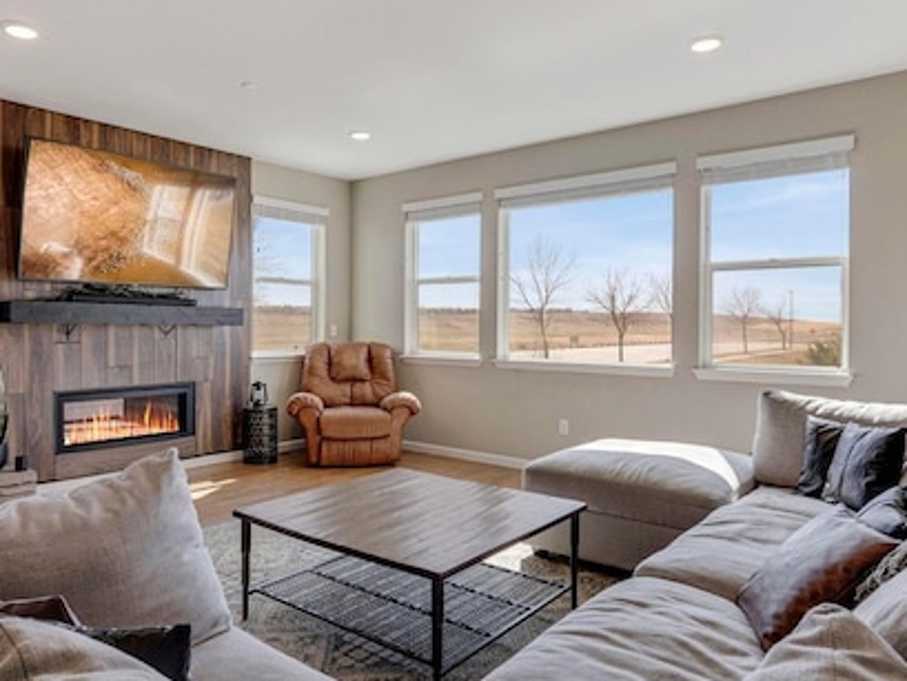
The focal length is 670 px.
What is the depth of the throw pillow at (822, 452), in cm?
281.8
